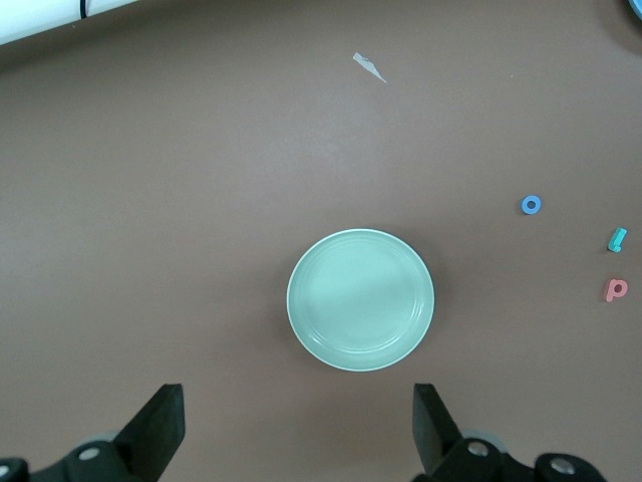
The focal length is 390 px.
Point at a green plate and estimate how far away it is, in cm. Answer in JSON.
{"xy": [359, 288], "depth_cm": 54.2}
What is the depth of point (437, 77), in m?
0.504
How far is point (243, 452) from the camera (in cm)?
58.9
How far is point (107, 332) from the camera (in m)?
0.570
